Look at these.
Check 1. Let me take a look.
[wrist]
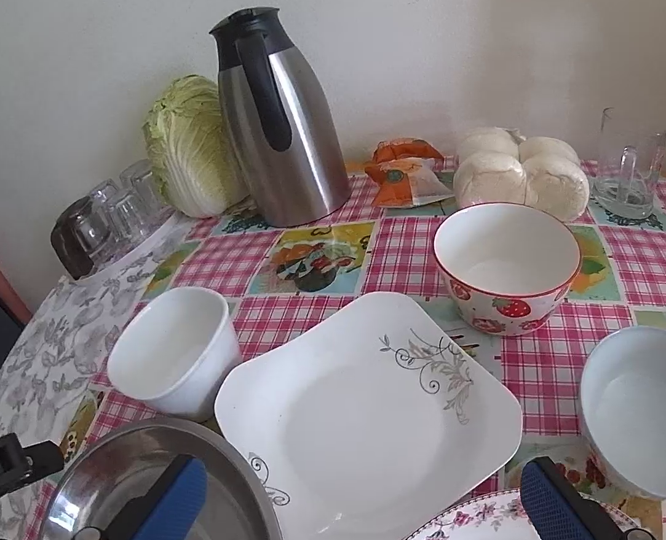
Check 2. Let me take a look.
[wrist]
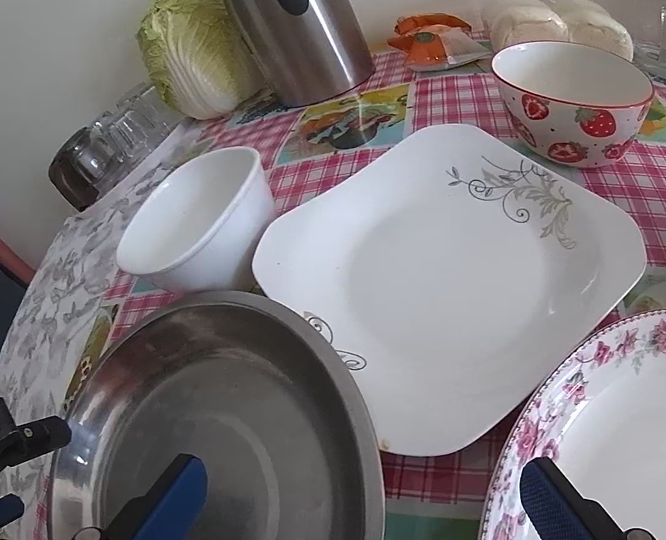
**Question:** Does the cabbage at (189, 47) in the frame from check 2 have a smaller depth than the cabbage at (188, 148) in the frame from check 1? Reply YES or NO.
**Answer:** YES

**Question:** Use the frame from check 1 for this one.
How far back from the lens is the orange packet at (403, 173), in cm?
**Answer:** approximately 41.7 centimetres

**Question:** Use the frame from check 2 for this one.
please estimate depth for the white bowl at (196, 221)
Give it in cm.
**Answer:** approximately 29.8 centimetres

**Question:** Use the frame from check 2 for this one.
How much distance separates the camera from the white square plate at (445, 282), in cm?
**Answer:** approximately 19.0 centimetres

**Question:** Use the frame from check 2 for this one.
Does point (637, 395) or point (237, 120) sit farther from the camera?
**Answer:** point (237, 120)

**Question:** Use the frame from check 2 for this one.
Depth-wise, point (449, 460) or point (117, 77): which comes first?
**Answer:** point (449, 460)

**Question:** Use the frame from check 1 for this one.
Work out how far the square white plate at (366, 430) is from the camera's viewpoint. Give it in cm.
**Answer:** approximately 23.3 centimetres

